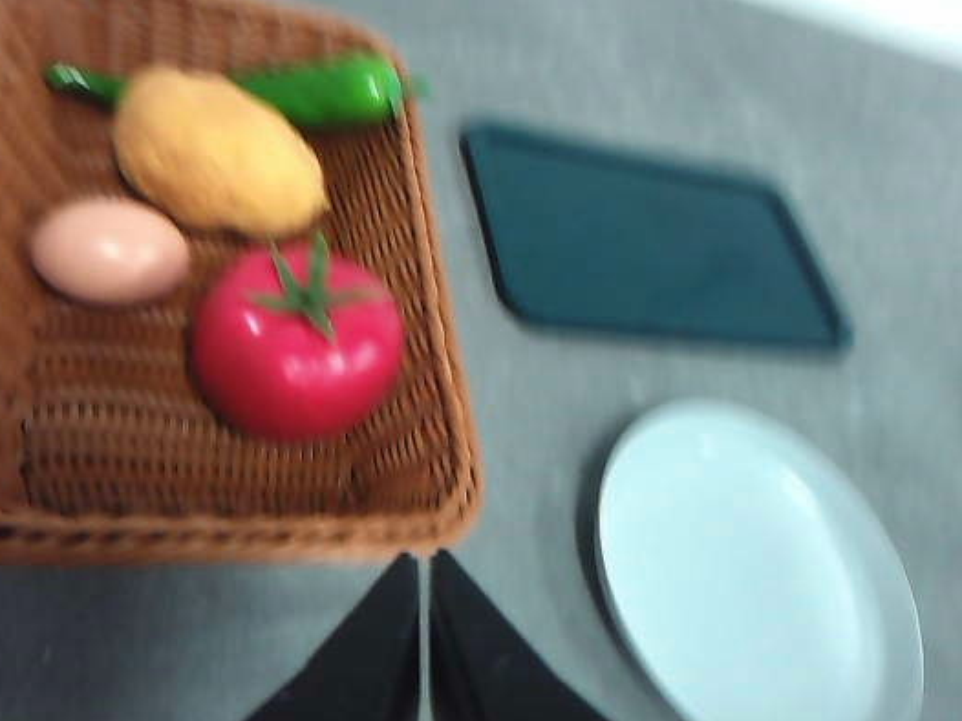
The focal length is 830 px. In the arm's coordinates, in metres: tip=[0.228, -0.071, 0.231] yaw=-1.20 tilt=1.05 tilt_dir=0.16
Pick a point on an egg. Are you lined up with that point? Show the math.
Egg: pixel (105, 251)
Going straight down, the gripper lands: below the picture
Gap right in the picture ≈ -0.080 m
Gap up in the picture ≈ 0.188 m
Picture right, in the arm's axes = (cos(yaw), sin(yaw)) = (cos(-1.20), sin(-1.20)) = (0.362, -0.932)
Picture up, in the arm's axes = (-sin(yaw), cos(yaw)) = (0.932, 0.362)
Move = gap right × picture right + gap up × picture up = -0.080 × (0.362, -0.932) + 0.188 × (0.932, 0.362) = (0.146, 0.143) m
Goal = tip + move = (0.228, -0.071) + (0.146, 0.143) = (0.374, 0.072) m
Length of the move = √(0.146² + 0.143²) = 0.204 m
Lined up (within 0.02 m)? 0.204 ≥ 0.02, so no
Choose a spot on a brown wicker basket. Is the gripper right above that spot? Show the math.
Brown wicker basket: pixel (55, 440)
Going straight down, the gripper lands: below the picture
Gap right in the picture ≈ -0.083 m
Gap up in the picture ≈ 0.124 m
Picture right, in the arm's axes = (cos(yaw), sin(yaw)) = (cos(-1.20), sin(-1.20)) = (0.362, -0.932)
Picture up, in the arm's axes = (-sin(yaw), cos(yaw)) = (0.932, 0.362)
Move = gap right × picture right + gap up × picture up = -0.083 × (0.362, -0.932) + 0.124 × (0.932, 0.362) = (0.086, 0.122) m
Goal = tip + move = (0.228, -0.071) + (0.086, 0.122) = (0.314, 0.051) m
Length of the move = √(0.086² + 0.122²) = 0.149 m
Lined up (within 0.02 m)? 0.149 ≥ 0.02, so no
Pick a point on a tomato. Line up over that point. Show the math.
Tomato: pixel (299, 330)
Going straight down, the gripper lands: below the picture
Gap right in the picture ≈ -0.005 m
Gap up in the picture ≈ 0.147 m
Picture right, in the arm's axes = (cos(yaw), sin(yaw)) = (cos(-1.20), sin(-1.20)) = (0.362, -0.932)
Picture up, in the arm's axes = (-sin(yaw), cos(yaw)) = (0.932, 0.362)
Move = gap right × picture right + gap up × picture up = -0.005 × (0.362, -0.932) + 0.147 × (0.932, 0.362) = (0.135, 0.058) m
Goal = tip + move = (0.228, -0.071) + (0.135, 0.058) = (0.363, -0.013) m
Length of the move = √(0.135² + 0.058²) = 0.147 m
Lined up already (within 0.02 m)? 0.147 ≥ 0.02, so no
